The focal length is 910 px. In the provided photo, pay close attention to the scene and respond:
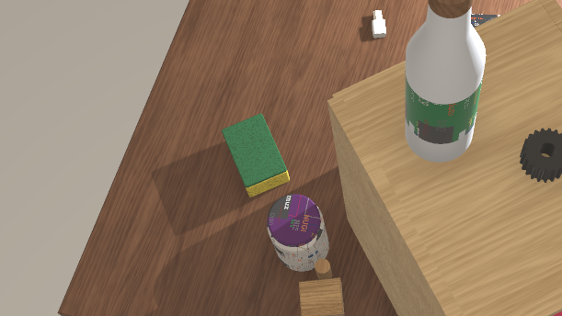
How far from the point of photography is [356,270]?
3.651 feet

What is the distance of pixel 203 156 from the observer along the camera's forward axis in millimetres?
1199

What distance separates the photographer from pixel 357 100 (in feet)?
2.736

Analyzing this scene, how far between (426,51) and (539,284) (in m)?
0.230

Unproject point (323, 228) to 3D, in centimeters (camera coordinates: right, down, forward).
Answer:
(4.9, 8.1, 104.6)

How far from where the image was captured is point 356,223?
1.065 metres

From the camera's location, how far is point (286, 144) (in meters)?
1.191

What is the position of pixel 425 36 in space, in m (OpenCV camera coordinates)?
(0.103, -0.087, 0.652)

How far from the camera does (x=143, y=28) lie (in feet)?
6.971

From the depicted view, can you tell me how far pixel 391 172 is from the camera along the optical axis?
2.632 ft

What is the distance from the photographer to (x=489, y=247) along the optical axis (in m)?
0.765

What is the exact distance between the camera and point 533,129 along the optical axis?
2.629 feet

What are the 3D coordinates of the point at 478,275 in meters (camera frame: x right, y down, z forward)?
(0.165, 0.098, 0.757)
